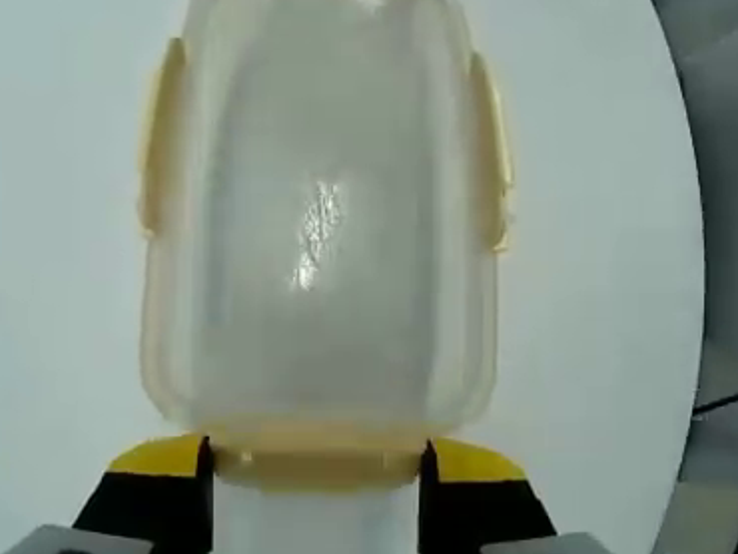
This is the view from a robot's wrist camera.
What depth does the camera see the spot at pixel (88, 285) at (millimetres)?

184 millimetres.

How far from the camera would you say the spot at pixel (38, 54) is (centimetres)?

19.3 centimetres.

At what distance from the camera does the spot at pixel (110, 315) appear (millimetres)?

184 millimetres.

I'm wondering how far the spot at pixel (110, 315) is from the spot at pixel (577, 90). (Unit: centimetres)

30.0 centimetres.

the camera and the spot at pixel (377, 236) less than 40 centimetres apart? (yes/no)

Yes.

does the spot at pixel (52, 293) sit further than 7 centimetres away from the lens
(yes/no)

Yes.

